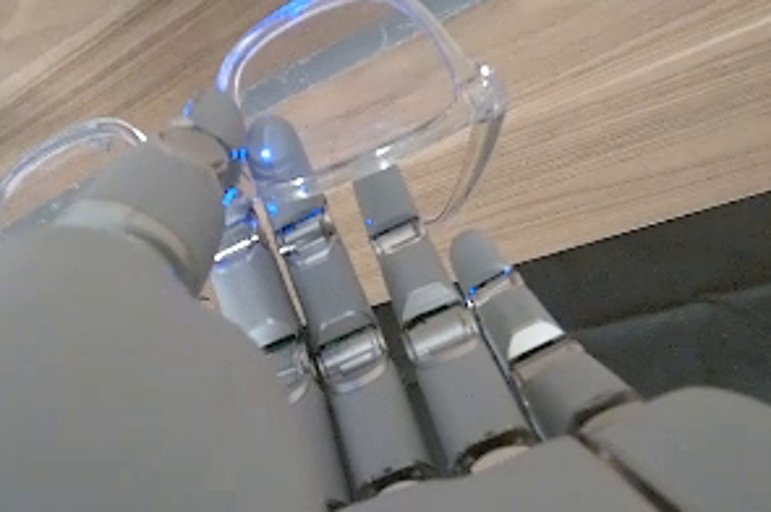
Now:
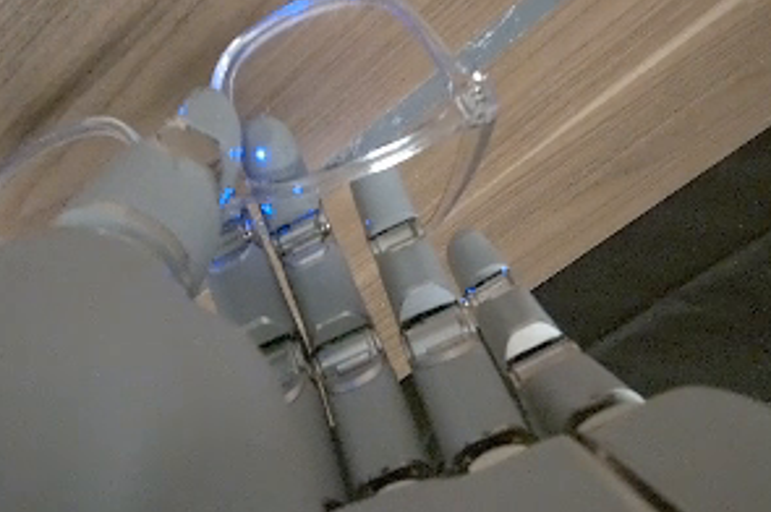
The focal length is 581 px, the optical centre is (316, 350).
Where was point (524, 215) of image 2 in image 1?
[723, 108]
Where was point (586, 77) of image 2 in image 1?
out of view
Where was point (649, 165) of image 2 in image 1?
out of view
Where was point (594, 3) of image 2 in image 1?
out of view
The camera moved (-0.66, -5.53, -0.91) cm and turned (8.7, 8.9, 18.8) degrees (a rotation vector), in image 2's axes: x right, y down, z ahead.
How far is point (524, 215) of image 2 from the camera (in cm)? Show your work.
Match in image 1: (723, 108)
Lens distortion: small, but non-square pixels can throw off triangulation
Depth ≈ 42.7 cm
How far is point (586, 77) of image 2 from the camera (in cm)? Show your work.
Match in image 1: out of view, so can't triangulate
Depth ≈ 34.3 cm
